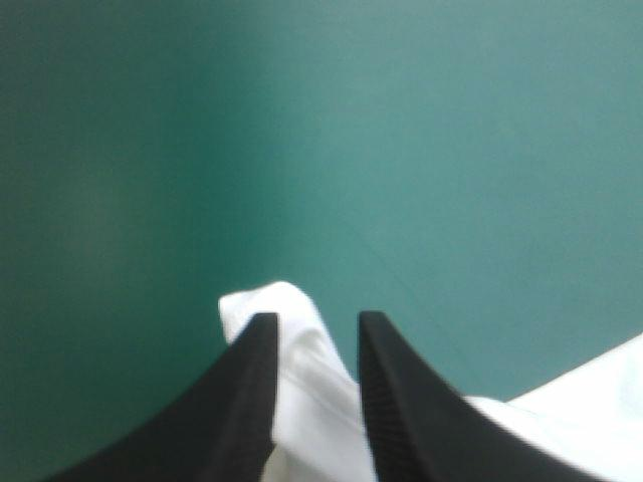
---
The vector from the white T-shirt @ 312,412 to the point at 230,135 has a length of 17.9 cm.
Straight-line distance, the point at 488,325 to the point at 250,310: 12.9 cm.
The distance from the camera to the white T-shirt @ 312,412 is 23.6 cm.
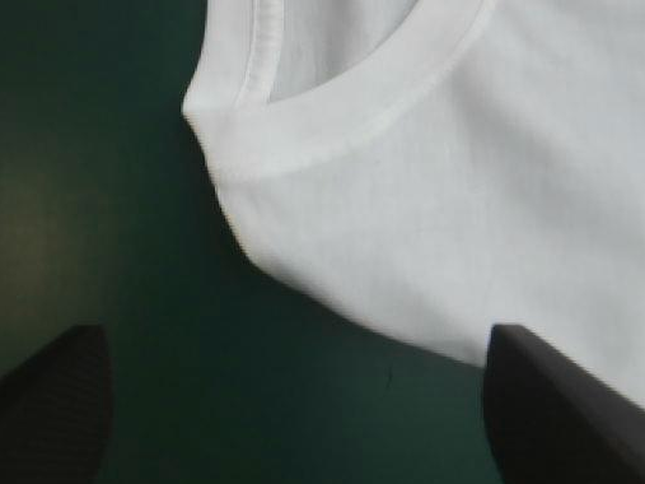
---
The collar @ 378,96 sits 21.7 cm from the camera.
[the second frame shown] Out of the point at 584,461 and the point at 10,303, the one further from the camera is the point at 10,303.
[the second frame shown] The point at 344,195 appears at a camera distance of 21.8 cm.
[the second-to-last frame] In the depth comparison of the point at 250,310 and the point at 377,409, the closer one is the point at 377,409.
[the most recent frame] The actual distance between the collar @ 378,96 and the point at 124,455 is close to 15.2 cm.
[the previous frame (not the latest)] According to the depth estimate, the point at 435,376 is 8.6 cm from the camera.
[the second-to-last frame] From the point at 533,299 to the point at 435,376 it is 21.6 cm.
